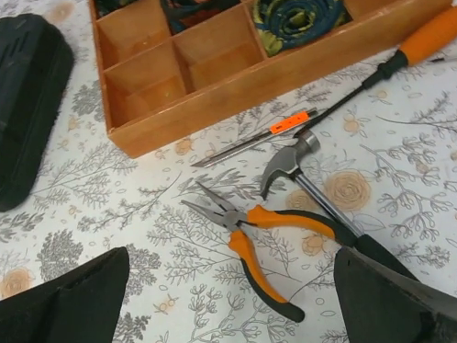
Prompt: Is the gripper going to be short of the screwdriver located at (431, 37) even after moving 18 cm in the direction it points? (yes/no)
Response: Yes.

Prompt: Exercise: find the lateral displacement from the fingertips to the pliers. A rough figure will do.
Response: My estimate is 2 cm right.

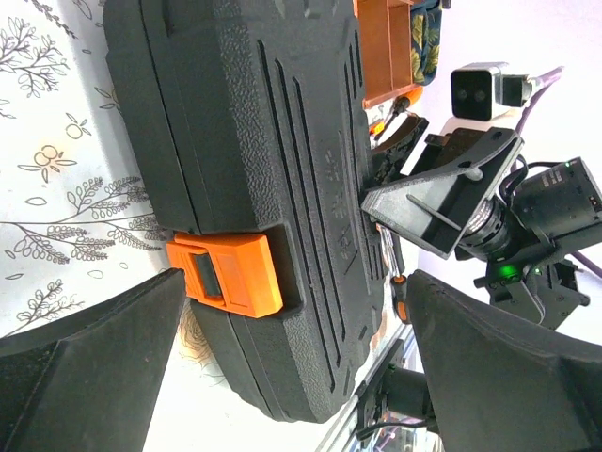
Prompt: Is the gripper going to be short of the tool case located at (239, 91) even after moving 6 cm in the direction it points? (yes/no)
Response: No.

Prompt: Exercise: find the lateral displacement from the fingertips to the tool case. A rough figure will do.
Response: My estimate is 2 cm left.

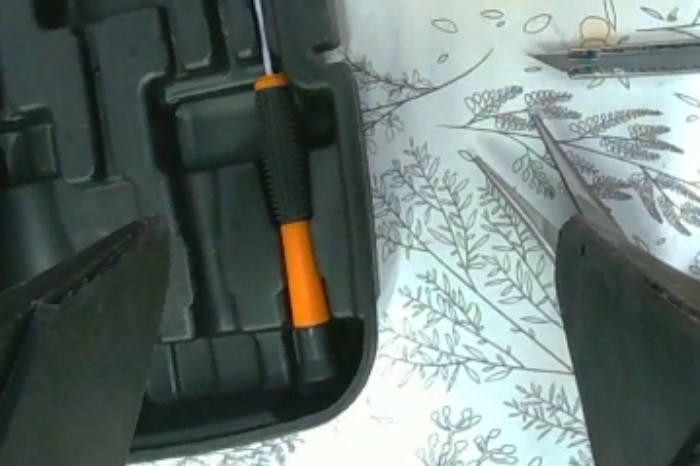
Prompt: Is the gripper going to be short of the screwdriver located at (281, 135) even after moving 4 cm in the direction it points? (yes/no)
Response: Yes.

